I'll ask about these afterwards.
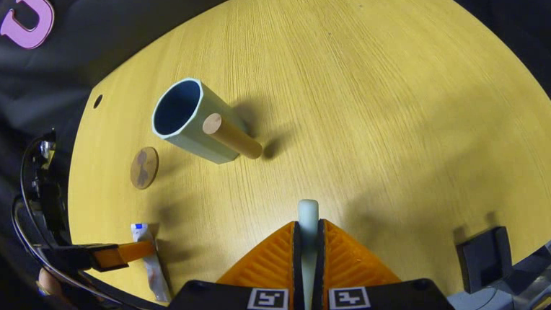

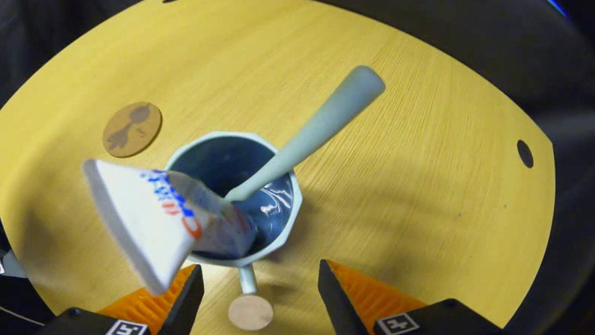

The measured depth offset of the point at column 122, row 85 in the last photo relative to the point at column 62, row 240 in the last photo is ten centimetres.
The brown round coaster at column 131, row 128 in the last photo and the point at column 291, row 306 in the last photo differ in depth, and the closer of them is the point at column 291, row 306 in the last photo.
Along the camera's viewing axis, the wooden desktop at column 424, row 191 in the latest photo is twenty-three centimetres out.
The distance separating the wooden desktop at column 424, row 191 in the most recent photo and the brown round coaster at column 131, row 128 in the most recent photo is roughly thirty-five centimetres.
